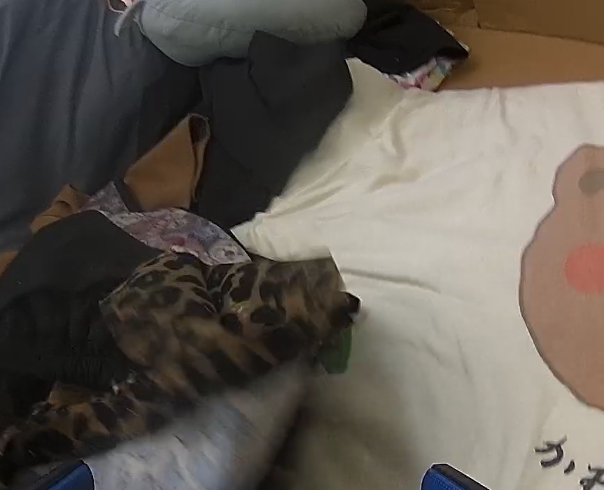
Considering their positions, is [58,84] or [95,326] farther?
[58,84]

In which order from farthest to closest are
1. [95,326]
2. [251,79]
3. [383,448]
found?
[251,79]
[95,326]
[383,448]

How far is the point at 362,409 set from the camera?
0.301 metres

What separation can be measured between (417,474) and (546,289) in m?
0.133

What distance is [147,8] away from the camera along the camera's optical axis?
1.827ft

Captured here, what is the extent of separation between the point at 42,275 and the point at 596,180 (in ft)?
1.519

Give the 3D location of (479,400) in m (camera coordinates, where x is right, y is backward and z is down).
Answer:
(0.098, -0.265, 0.082)

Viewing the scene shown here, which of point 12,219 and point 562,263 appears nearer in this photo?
point 562,263

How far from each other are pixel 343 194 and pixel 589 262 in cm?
21.7

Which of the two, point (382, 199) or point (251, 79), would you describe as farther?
point (251, 79)

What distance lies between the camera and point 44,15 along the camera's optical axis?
569mm

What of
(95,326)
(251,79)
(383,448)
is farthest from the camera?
(251,79)

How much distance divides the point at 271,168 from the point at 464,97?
7.57 inches

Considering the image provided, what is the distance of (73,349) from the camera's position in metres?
0.416

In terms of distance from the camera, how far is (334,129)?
48.7 cm

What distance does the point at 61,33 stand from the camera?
58.1 cm

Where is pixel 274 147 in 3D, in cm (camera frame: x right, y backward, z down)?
(-2.5, -47.7, -9.1)

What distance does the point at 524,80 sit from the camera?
0.474m

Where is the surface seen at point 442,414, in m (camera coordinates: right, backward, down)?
(0.080, -0.271, 0.092)

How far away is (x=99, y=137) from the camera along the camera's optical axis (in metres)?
0.590

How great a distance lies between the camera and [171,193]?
20.70 inches

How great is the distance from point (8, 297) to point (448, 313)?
0.397 metres

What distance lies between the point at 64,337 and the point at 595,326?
40.9 cm
